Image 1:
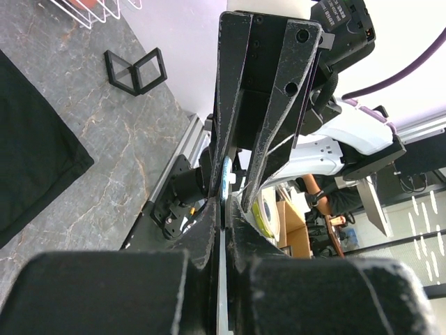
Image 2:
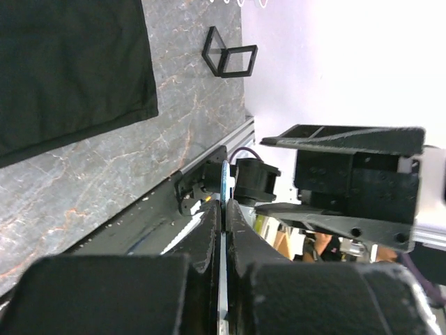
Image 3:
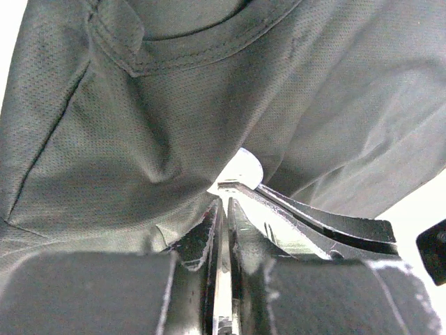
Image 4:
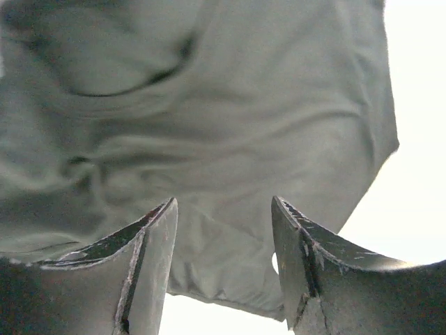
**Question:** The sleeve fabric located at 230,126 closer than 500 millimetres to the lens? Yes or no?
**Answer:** Yes.

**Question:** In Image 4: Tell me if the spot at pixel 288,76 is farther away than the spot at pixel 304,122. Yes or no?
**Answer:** No.

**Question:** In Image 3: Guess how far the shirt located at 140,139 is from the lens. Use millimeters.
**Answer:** 128

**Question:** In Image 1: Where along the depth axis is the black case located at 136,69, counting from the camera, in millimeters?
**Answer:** 550

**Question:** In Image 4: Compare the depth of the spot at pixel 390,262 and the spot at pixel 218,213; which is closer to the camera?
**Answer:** spot at pixel 390,262

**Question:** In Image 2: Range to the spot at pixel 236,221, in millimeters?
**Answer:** 108

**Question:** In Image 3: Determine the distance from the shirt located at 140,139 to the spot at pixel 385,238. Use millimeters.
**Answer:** 166

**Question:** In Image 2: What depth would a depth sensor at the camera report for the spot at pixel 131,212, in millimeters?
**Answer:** 395

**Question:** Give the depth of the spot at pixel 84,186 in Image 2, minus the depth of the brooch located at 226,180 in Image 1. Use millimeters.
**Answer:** 163

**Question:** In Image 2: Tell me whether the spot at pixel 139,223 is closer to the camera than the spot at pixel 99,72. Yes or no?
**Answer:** No.

